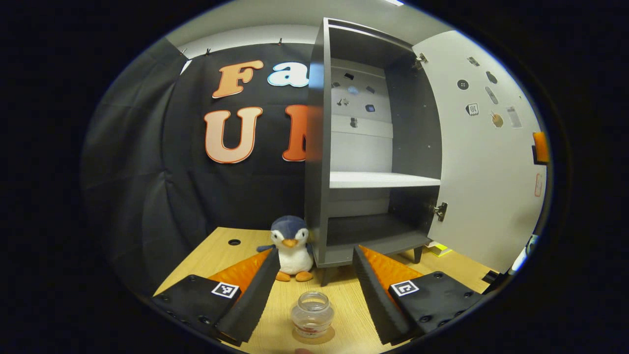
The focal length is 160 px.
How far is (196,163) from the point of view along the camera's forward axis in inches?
25.46

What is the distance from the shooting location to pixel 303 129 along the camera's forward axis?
695 mm

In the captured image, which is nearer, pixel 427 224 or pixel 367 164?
pixel 427 224

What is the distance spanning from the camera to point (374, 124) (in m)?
0.603

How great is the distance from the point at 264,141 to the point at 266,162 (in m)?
0.110

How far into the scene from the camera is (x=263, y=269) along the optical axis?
0.103m

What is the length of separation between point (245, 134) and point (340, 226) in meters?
0.606

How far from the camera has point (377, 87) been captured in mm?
595

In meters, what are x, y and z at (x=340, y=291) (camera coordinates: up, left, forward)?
(-0.344, -0.062, 0.325)

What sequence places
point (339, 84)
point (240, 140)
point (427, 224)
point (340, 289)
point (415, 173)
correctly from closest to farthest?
point (340, 289), point (427, 224), point (415, 173), point (339, 84), point (240, 140)

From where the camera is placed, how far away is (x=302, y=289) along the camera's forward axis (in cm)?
33.4

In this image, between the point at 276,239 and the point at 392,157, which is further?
the point at 392,157

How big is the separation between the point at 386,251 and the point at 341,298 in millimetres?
186

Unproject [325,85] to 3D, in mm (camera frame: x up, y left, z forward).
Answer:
(208, -15, 257)

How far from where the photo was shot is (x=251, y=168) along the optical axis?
0.687m

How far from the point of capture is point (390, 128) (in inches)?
24.34

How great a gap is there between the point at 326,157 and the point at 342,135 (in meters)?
0.352

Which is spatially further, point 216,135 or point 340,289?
point 216,135

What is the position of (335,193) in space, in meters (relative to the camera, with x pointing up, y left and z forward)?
(-0.056, -0.066, 0.569)

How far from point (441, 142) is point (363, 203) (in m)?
0.387

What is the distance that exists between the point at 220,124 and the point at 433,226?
0.982m

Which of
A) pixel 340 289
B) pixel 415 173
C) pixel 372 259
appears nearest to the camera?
pixel 372 259

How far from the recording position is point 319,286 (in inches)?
13.82
